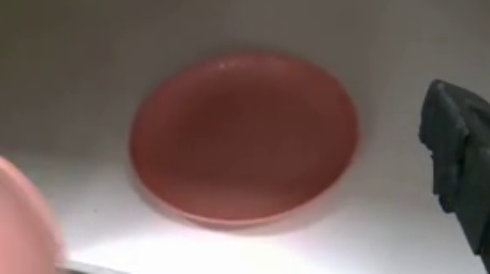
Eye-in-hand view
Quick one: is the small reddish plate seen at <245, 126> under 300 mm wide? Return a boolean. true
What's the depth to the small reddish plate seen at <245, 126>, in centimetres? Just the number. 39.9
